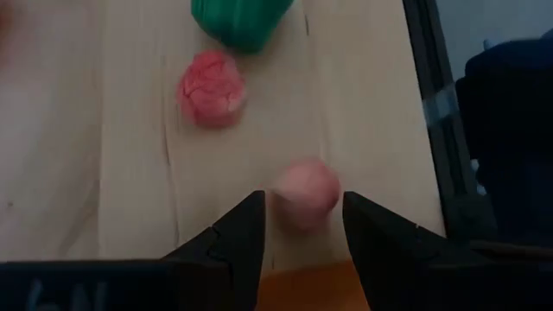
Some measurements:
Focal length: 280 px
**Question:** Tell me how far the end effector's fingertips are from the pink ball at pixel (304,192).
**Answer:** 0.6 cm.

